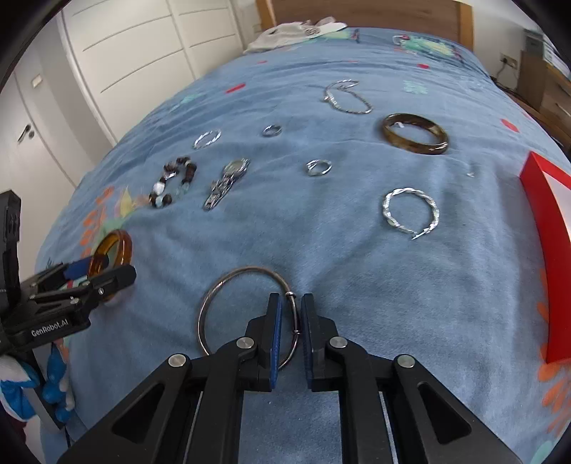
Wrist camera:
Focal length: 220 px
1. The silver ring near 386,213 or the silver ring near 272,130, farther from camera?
silver ring near 272,130
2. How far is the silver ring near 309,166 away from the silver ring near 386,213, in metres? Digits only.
0.077
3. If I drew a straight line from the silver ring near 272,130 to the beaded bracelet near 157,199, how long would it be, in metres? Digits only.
0.144
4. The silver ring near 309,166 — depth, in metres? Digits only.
0.176
